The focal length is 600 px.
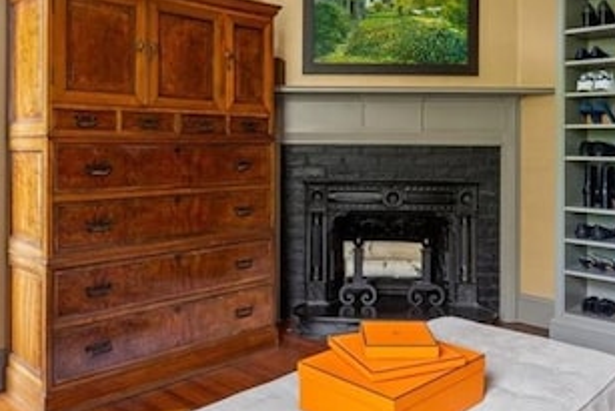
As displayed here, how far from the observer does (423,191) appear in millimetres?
3978

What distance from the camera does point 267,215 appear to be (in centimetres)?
348

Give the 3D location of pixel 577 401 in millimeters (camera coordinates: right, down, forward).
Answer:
(761, 548, 1712)

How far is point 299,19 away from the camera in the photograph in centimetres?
394

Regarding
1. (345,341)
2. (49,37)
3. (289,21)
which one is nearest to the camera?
(345,341)

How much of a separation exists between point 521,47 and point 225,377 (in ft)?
9.19

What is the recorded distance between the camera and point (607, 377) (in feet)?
6.18

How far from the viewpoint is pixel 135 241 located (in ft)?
9.47

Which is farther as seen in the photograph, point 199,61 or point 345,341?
point 199,61

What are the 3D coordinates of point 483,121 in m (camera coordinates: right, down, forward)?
(1.16, -0.56, 3.90)

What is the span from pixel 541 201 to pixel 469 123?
70 centimetres

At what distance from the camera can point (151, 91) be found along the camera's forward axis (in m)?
2.88

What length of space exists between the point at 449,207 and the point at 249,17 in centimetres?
180

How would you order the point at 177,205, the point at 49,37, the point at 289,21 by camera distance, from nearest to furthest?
the point at 49,37 → the point at 177,205 → the point at 289,21

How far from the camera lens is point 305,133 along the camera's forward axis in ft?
12.8

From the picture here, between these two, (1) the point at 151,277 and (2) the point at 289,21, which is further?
(2) the point at 289,21

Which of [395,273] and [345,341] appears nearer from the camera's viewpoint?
[345,341]

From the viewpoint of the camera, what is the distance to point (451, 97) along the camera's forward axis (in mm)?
3853

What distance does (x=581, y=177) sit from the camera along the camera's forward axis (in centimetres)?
361

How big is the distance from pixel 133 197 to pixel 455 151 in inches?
83.5

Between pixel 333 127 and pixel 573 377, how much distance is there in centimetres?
237

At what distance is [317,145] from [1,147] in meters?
1.85

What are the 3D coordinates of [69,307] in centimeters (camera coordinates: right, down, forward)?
(-104, 44, 269)
